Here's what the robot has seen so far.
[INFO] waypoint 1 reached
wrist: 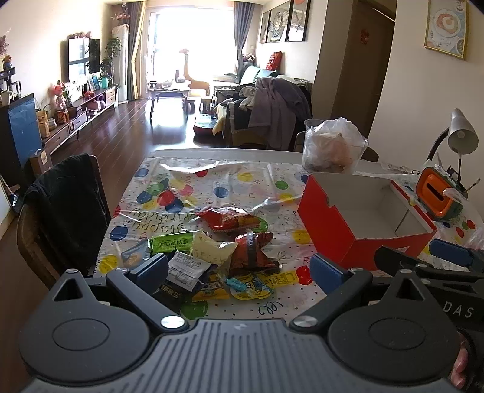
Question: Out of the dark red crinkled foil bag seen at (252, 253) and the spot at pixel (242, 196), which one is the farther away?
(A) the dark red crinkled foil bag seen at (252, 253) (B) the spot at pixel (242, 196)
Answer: (B)

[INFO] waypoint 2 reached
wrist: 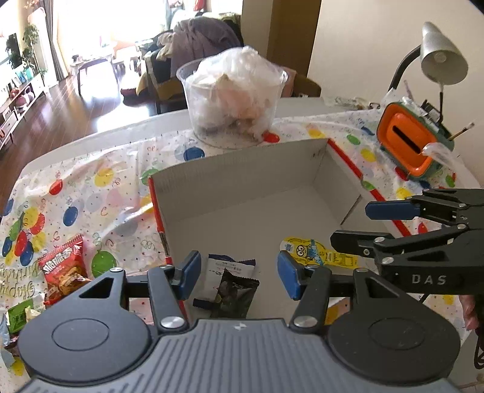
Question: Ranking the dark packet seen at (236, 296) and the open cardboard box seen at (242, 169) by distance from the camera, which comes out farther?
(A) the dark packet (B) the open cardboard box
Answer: (B)

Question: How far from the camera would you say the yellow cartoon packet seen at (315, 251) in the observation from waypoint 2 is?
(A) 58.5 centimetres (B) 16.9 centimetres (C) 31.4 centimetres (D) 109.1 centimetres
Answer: (C)

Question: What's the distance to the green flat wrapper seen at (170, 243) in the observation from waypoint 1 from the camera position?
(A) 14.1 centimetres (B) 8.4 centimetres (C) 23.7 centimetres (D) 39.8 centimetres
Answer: (D)

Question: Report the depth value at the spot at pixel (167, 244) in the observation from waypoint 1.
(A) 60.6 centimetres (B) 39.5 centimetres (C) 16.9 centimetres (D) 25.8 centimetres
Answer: (B)

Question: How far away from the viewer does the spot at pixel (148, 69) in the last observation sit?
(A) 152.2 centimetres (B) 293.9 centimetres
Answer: (A)

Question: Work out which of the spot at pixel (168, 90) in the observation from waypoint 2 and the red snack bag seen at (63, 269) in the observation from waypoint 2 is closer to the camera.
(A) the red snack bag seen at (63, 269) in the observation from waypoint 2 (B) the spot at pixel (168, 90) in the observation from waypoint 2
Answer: (A)

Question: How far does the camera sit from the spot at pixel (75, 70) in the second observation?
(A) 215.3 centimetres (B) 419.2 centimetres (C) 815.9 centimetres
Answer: (A)

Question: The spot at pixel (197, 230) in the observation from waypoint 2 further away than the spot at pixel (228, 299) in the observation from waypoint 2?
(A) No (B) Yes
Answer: (B)

